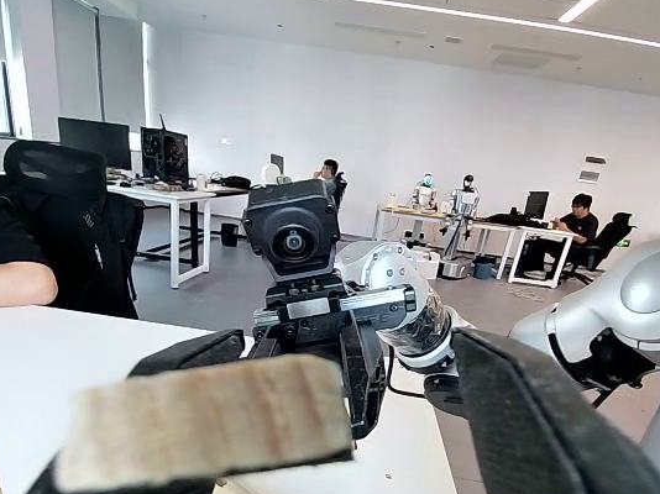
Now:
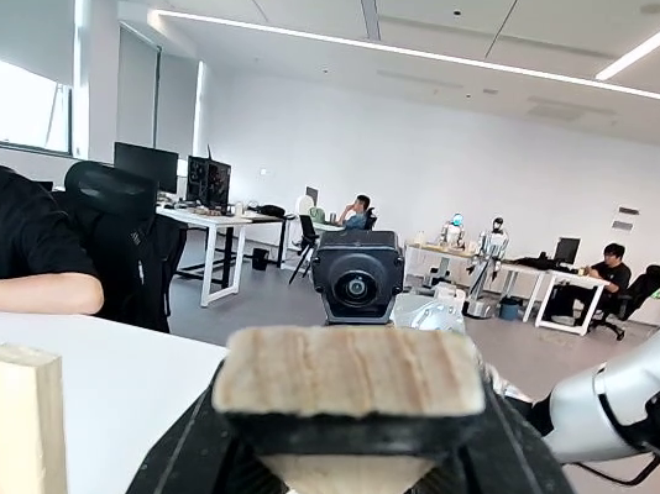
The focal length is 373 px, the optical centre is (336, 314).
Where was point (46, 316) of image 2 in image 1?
out of view
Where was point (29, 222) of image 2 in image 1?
out of view
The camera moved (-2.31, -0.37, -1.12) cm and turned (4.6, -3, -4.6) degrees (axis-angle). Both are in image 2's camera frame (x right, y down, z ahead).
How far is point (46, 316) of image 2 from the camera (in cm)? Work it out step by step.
Match in image 1: out of view, so can't triangulate
Estimated depth: about 72.5 cm
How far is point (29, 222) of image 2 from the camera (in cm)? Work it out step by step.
Match in image 1: out of view, so can't triangulate
Estimated depth: about 76.9 cm
